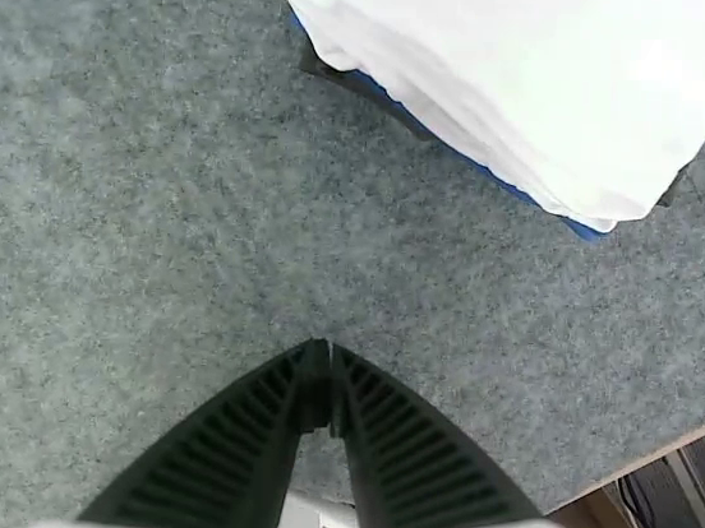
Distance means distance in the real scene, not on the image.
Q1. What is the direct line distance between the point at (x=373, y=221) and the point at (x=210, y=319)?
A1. 0.081 metres

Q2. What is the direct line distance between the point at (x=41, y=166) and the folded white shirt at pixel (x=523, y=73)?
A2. 0.185 metres

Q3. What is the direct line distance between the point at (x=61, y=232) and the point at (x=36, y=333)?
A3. 0.046 metres

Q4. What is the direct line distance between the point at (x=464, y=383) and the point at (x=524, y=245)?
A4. 0.066 metres

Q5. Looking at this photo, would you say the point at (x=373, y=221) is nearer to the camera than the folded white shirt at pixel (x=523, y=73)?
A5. No

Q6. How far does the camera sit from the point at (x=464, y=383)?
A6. 0.254 metres

